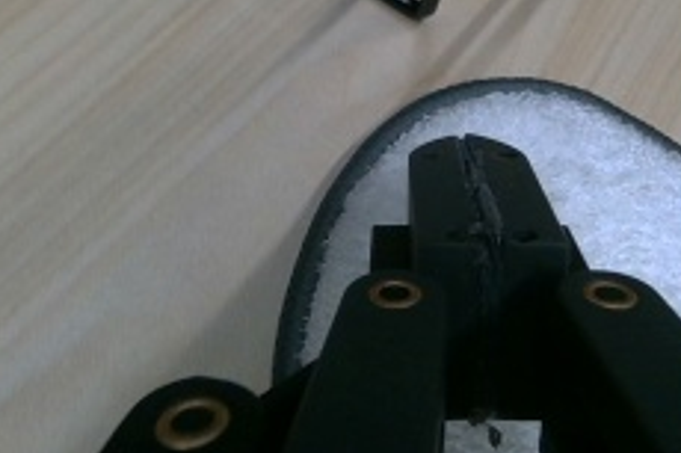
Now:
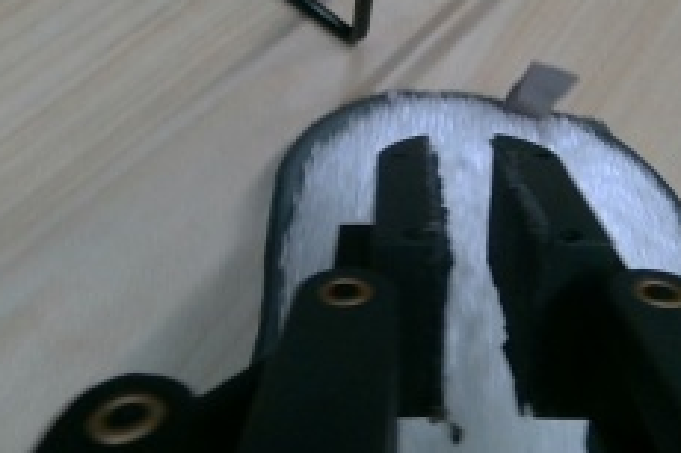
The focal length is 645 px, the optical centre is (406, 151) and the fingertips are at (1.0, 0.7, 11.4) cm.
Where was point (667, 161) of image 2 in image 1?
out of view
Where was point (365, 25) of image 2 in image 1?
out of view
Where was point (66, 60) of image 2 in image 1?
[102, 56]
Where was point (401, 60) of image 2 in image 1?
[473, 37]
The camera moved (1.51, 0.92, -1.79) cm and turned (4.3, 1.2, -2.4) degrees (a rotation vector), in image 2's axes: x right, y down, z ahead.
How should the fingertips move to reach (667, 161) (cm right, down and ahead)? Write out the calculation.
Match in image 1: out of view, so can't triangulate
Depth ~ 17.0 cm
Right of the camera = (x - centre x) * depth / focal length = (667 - 406) * 17.0 / 645 = 6.9 cm
Down from the camera = (y - centre y) * depth / focal length = (161 - 151) * 17.0 / 645 = 0.3 cm
From the fingertips = (right, down, depth) - fingertips = (6.9, 0.3, 17.0) - (1.0, 0.7, 11.4) = (5.9, -0.4, 5.6) cm
Between the fingers? no
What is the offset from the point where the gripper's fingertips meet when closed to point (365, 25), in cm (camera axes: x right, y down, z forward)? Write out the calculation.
Match in image 1: out of view, so can't triangulate
Depth ~ 16.2 cm
Right of the camera = (x - centre x) * depth / focal length = (365 - 406) * 16.2 / 645 = -1.0 cm
Down from the camera = (y - centre y) * depth / focal length = (25 - 151) * 16.2 / 645 = -3.2 cm
From the fingertips = (right, down, depth) - fingertips = (-1.0, -3.2, 16.2) - (1.0, 0.7, 11.4) = (-2.0, -3.9, 4.8) cm
Between the fingers? no
